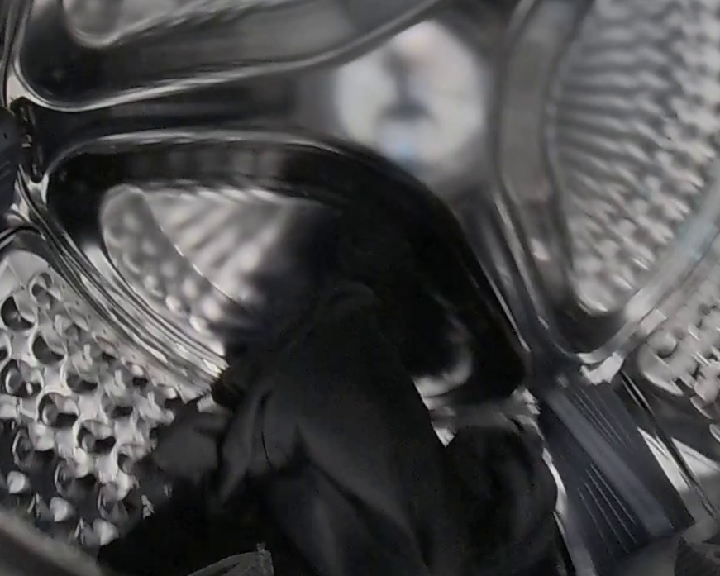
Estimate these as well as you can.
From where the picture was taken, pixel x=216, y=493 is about 22.0 centimeters away.
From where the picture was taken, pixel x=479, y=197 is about 23.8 centimeters away.
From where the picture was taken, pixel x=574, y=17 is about 18.7 centimeters away.
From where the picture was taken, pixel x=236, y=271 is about 30.4 centimeters away.
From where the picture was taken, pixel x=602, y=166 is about 23.7 centimeters away.
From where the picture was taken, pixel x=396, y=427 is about 20.4 centimeters away.
